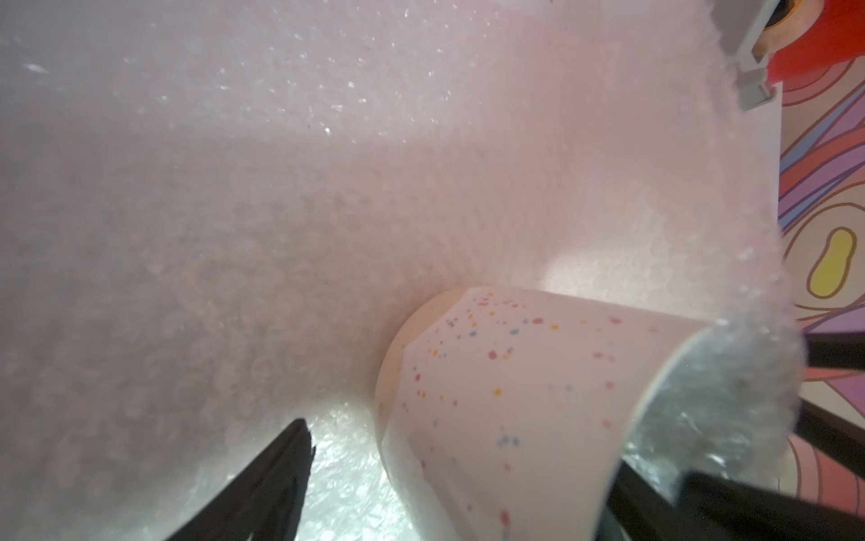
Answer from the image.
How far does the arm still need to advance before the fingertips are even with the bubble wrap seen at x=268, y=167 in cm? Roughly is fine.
About 4 centimetres
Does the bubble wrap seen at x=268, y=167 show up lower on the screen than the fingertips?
No
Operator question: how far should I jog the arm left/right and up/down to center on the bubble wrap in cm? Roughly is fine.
Left by 6 centimetres / up by 7 centimetres
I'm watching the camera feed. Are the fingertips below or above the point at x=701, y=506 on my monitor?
Above
